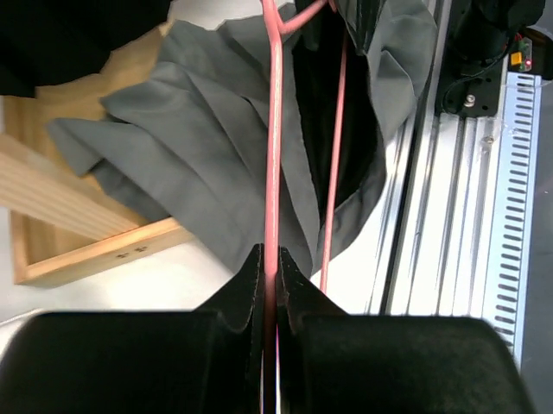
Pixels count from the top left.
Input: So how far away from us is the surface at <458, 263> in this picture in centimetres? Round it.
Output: 36cm.
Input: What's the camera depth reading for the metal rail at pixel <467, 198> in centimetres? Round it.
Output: 38cm.
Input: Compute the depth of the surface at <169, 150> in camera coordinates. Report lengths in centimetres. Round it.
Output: 36cm.
